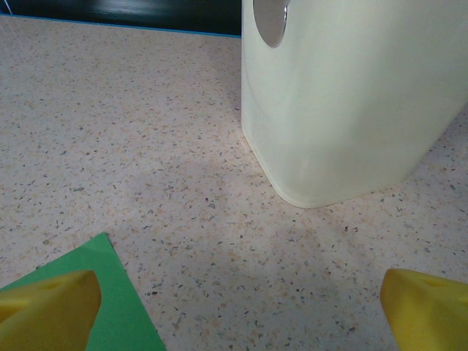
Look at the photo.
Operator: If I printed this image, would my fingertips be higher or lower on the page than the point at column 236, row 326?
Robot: Higher.
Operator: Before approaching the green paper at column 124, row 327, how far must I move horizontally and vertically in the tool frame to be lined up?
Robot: Left by 6.1 cm, down by 6.8 cm.
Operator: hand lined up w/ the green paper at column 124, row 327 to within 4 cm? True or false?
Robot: False.
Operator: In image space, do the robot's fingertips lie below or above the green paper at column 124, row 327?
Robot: Above.
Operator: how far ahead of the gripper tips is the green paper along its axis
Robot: 3.3 cm.
